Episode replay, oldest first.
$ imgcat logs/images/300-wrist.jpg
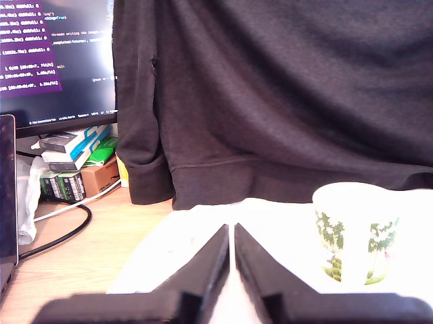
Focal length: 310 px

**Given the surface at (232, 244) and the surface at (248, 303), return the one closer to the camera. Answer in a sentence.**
The surface at (248, 303) is closest.

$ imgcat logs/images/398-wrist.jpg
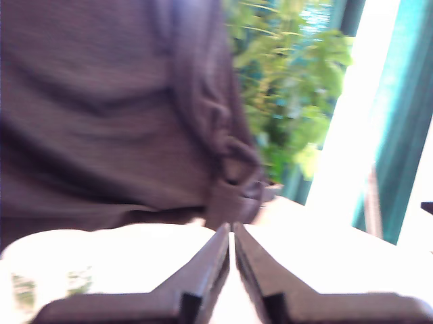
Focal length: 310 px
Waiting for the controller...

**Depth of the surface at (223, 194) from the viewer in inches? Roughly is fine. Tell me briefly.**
Somewhere near 24 inches.

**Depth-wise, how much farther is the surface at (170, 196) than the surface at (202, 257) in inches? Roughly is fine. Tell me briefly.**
Estimated 19 inches.

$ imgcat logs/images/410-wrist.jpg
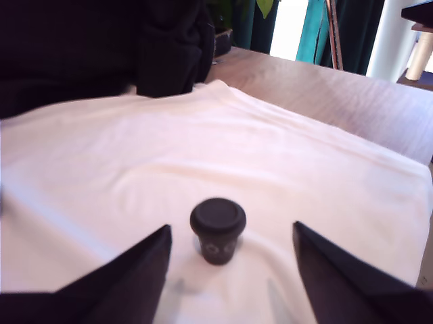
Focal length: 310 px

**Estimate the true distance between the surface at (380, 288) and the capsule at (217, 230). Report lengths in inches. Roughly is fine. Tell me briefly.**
Approximately 5 inches.

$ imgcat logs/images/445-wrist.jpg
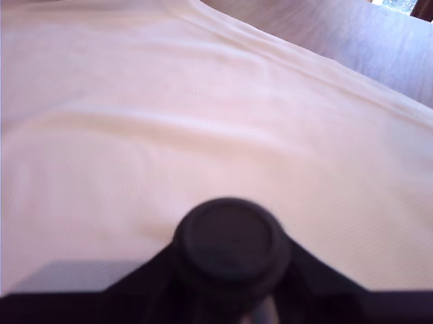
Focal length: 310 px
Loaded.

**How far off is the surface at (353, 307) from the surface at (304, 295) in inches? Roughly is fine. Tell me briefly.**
1 inch or so.

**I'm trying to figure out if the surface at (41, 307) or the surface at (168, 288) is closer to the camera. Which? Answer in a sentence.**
The surface at (41, 307) is closest.

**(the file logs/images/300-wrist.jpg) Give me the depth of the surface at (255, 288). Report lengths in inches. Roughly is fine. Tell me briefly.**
Estimated at 3 inches.

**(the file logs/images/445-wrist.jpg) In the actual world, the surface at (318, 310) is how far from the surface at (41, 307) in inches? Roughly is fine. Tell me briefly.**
Close to 2 inches.

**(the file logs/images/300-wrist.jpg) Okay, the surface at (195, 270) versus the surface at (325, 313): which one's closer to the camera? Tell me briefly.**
The surface at (325, 313).

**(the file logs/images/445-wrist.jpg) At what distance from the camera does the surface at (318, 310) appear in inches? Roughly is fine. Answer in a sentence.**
The camera is 3 inches from the surface at (318, 310).

